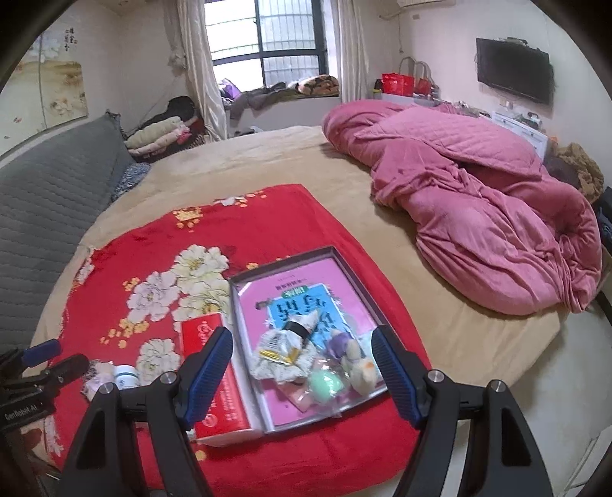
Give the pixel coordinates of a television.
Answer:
[515,75]

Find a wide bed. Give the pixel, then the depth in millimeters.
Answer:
[268, 161], 1034 millimeters

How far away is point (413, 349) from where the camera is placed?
32.6 centimetres

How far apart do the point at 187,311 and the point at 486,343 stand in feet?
1.915

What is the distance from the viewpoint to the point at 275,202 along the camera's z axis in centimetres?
68.7

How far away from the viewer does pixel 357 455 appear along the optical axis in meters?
0.229

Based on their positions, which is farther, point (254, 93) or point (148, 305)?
point (254, 93)

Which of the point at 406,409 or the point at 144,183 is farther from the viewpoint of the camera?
the point at 144,183

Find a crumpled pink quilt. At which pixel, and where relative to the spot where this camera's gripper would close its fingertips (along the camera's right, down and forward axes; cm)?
(478, 214), offset (35.5, -14.3, 24.3)

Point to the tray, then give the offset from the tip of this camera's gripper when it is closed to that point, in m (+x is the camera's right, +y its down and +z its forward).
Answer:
[245,306], offset (-0.111, 0.038, 0.299)

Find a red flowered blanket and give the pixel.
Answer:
[237, 237]

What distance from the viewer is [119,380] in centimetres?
27.3

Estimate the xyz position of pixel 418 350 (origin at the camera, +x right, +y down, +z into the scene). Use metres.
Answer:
(0.182, 0.132, 0.325)

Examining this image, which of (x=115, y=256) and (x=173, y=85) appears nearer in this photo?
(x=115, y=256)

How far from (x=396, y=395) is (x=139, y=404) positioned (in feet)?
0.327

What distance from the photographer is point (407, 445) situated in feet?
0.755

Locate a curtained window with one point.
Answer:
(264,42)

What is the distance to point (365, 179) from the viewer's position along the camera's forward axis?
806mm

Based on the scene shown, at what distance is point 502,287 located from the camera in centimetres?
32.9

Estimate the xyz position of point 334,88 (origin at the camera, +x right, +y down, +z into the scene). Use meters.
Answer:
(0.388, -2.294, 2.354)

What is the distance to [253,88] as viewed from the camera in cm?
261.7

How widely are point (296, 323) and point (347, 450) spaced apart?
0.203 metres

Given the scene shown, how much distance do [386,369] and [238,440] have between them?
26.0 cm
